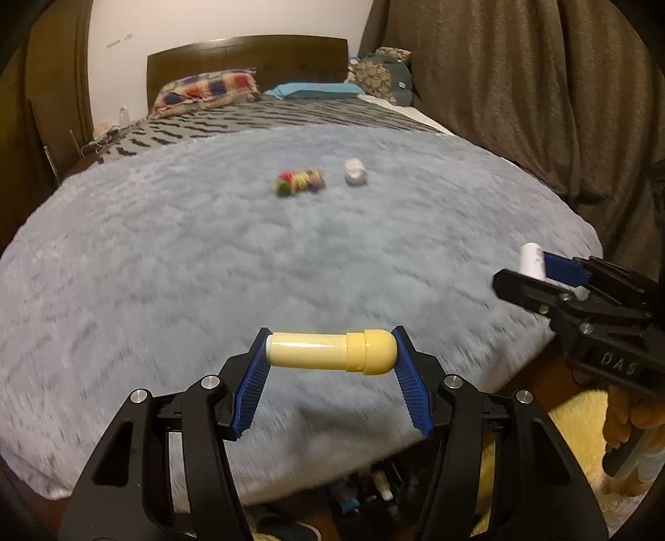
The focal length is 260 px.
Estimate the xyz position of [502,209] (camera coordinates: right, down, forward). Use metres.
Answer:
(0.313, -0.109, 0.391)

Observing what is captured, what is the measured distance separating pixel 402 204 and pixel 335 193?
0.319ft

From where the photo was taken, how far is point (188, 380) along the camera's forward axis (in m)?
0.153

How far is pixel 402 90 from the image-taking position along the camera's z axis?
1.322 metres

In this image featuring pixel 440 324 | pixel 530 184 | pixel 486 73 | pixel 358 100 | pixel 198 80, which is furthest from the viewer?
pixel 358 100

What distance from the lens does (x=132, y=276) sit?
210mm

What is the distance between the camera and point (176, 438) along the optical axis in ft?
0.417

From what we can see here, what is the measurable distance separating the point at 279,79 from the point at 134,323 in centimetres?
187.6

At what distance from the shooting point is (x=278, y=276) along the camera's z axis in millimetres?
233

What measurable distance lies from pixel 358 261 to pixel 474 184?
0.391 meters

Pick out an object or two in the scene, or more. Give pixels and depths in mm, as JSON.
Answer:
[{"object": "yellow tube", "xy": [330, 351], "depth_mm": 103}]

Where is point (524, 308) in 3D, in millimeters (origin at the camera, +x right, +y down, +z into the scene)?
(102, 21, 107)

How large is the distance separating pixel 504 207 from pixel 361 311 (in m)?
0.392

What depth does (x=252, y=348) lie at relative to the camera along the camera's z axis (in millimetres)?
98

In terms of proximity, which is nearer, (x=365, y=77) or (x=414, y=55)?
(x=414, y=55)

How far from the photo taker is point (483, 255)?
0.896 feet

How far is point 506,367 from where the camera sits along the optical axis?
0.701ft

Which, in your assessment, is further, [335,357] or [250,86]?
[250,86]
